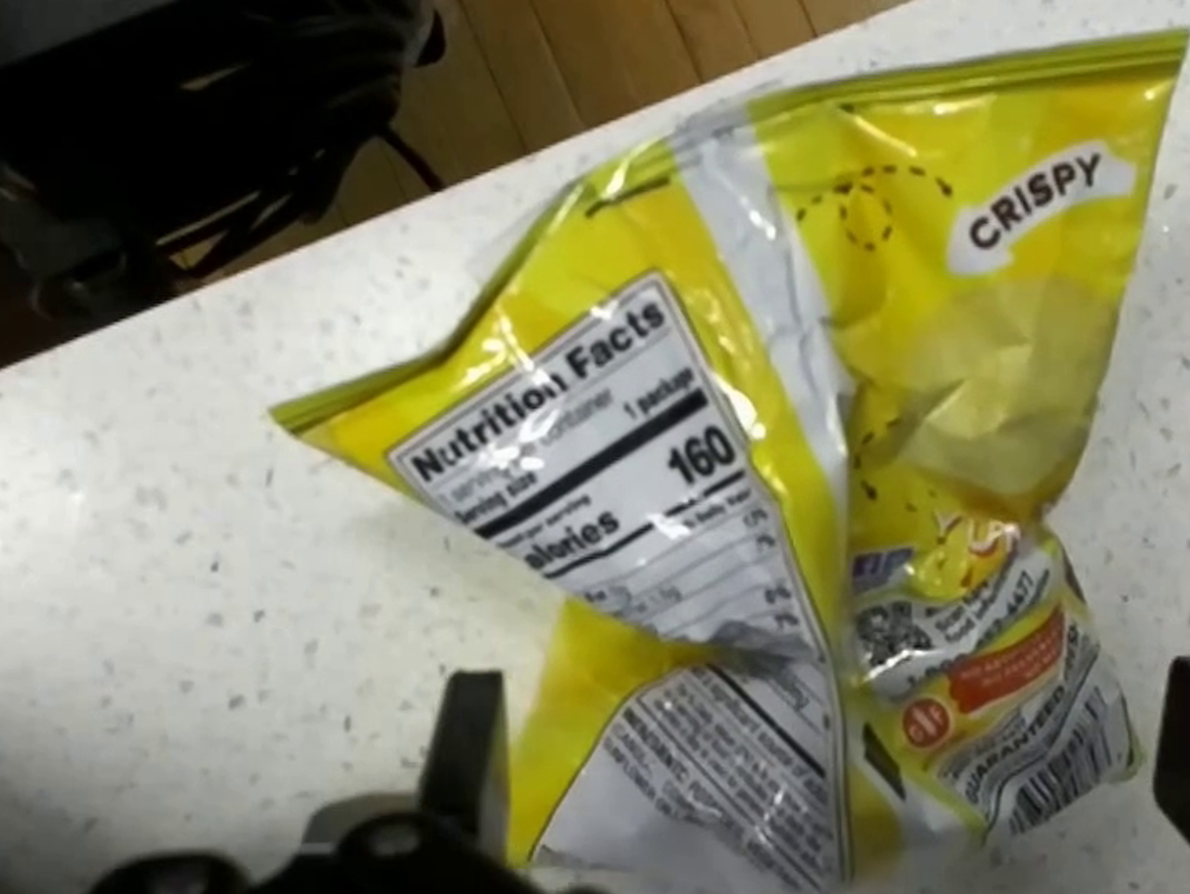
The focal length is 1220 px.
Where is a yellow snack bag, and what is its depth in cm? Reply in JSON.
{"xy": [747, 411], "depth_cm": 15.5}
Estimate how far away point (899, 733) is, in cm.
18.7
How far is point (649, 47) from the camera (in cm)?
116.8
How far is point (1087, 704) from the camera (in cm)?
20.6
